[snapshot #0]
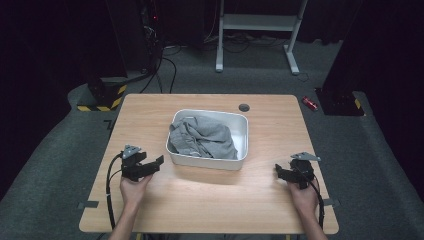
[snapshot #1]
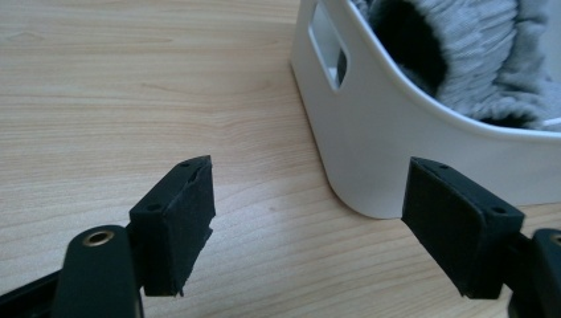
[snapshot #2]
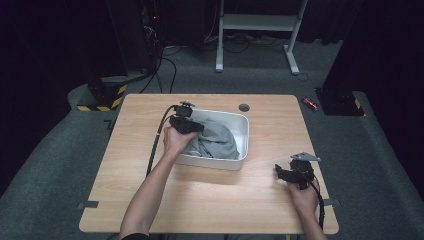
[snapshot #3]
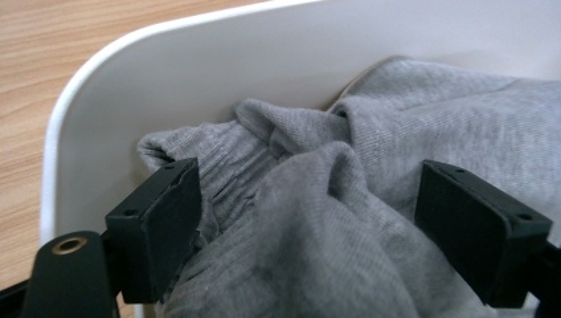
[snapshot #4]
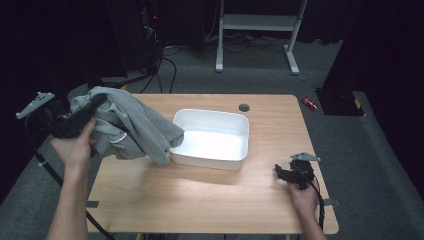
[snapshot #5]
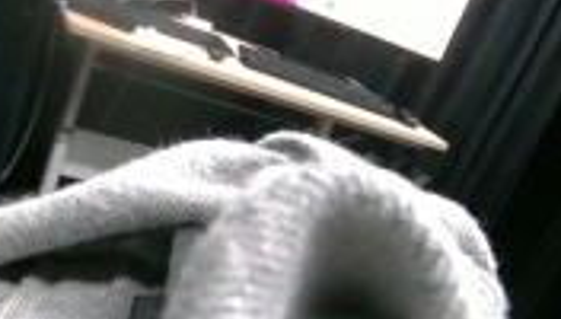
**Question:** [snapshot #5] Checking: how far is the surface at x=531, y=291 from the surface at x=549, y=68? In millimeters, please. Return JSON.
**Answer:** {"answer_mm": 1268}

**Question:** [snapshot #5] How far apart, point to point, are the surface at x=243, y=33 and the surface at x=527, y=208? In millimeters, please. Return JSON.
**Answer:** {"answer_mm": 891}

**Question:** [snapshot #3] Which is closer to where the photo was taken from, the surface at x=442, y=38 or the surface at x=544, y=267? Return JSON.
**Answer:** {"answer": "surface at x=544, y=267"}

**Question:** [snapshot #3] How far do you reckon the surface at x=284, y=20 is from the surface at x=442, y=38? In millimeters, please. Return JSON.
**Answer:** {"answer_mm": 66}

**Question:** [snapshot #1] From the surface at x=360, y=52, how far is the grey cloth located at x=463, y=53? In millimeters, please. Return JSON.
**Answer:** {"answer_mm": 42}

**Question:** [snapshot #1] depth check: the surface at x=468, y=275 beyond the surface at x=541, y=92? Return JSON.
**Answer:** {"answer": false}

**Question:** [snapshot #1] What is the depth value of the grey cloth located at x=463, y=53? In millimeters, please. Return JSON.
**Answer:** {"answer_mm": 116}

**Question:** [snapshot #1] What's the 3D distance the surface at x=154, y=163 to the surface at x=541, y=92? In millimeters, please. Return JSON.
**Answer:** {"answer_mm": 208}

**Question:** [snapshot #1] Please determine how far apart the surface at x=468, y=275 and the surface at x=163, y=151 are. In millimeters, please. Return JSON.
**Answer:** {"answer_mm": 166}

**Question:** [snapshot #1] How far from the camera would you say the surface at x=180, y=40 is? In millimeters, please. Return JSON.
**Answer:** {"answer_mm": 252}

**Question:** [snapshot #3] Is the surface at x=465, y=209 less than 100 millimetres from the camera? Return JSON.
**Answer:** {"answer": true}

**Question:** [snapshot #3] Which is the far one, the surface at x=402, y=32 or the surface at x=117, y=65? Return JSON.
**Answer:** {"answer": "surface at x=402, y=32"}

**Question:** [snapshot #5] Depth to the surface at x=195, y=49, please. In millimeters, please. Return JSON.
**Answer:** {"answer_mm": 1570}

